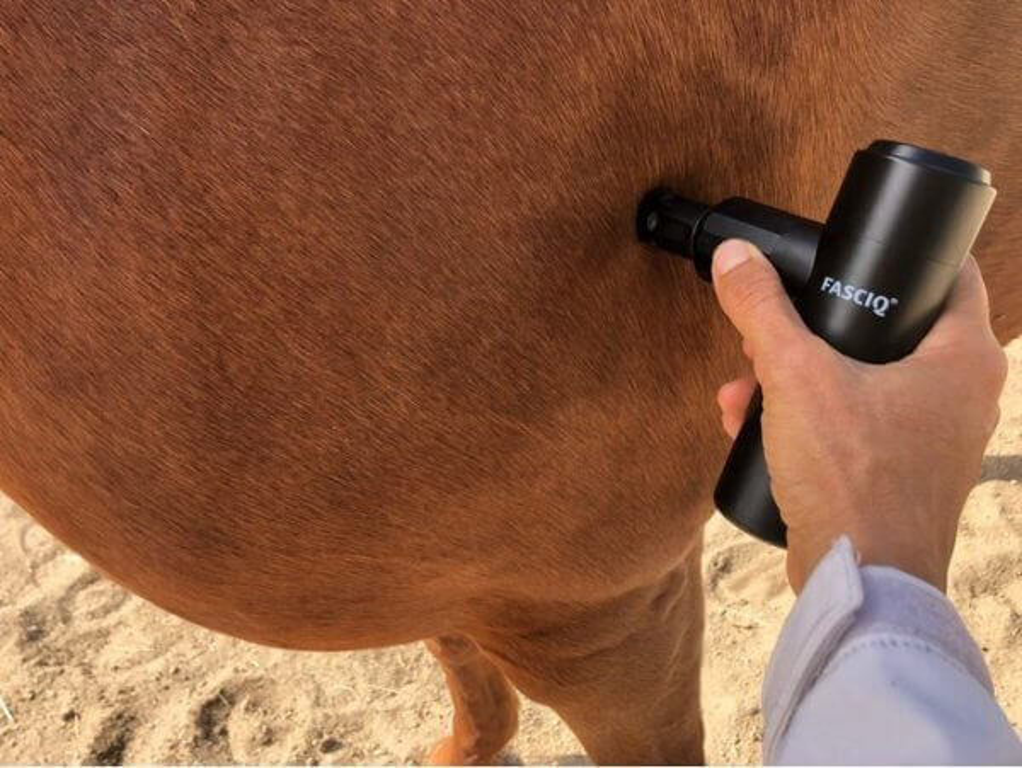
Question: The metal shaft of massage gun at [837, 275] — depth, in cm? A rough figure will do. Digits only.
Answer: 61

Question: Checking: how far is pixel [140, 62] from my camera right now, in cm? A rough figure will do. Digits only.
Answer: 57

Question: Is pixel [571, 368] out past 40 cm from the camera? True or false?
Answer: True

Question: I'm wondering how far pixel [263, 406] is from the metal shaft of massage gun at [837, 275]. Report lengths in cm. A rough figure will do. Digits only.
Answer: 22

